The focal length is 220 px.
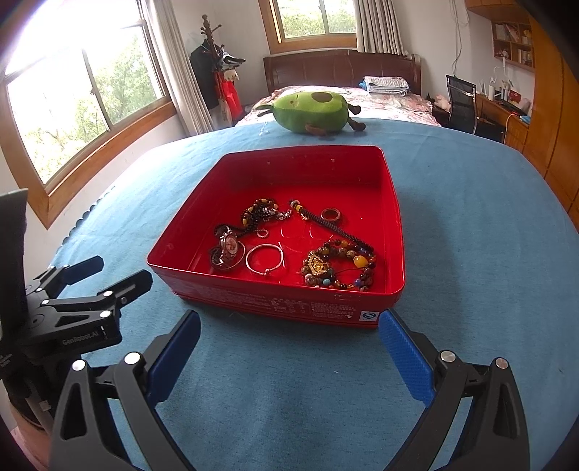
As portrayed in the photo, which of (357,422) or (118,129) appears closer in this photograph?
(357,422)

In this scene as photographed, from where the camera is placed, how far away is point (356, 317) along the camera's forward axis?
171mm

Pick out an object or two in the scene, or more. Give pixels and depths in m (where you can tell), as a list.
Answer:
- red tin box [275,301]: 0.178 m
- colourful bead bracelet [338,266]
- green avocado plush toy [311,111]: 0.426 m
- dark bead necklace [261,214]
- silver bangle [264,258]
- small ring [331,215]

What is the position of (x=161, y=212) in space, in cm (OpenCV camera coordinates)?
(-24.8, -6.7, 38.0)

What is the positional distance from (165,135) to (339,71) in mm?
1919

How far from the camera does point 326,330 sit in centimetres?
19.6

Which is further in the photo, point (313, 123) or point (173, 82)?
point (173, 82)

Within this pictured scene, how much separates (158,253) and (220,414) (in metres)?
0.181

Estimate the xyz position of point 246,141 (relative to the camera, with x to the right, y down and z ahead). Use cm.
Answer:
(-11.1, -27.5, 52.3)

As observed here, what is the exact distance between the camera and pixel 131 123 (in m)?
1.199

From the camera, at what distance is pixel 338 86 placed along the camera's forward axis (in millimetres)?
1970

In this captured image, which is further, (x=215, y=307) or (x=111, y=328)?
(x=215, y=307)

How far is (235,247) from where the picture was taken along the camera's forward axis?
0.269 metres

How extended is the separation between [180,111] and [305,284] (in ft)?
6.618

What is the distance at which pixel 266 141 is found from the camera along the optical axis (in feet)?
1.618

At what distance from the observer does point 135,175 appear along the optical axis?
59.0 cm

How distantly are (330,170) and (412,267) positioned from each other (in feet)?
0.607

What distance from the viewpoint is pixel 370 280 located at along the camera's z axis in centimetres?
20.9
